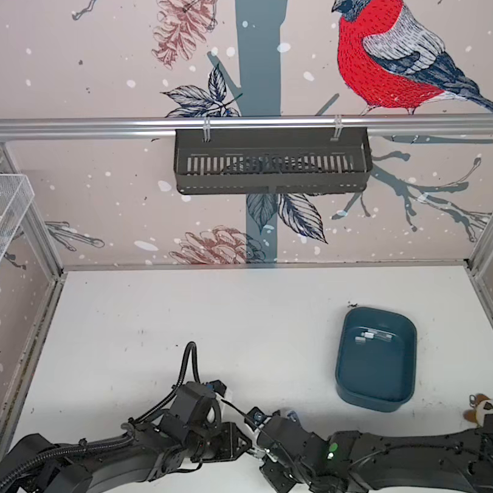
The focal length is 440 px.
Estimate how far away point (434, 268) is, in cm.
122.8
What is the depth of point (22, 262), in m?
1.130
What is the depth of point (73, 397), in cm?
98.1
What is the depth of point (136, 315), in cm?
113.2
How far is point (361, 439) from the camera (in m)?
0.624
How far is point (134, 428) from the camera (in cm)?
66.8
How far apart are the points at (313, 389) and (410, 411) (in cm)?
20.7
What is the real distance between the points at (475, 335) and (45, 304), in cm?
112.9
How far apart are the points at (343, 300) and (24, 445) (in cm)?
85.7
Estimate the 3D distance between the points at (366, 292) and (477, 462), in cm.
73.0
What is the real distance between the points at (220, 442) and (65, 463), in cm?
34.8
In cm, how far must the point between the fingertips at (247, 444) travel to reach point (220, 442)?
10.8
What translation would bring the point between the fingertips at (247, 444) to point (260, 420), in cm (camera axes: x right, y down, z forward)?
2.1, -7.8, -11.7
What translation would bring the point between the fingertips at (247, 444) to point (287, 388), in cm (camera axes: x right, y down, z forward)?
8.9, -9.2, 10.4
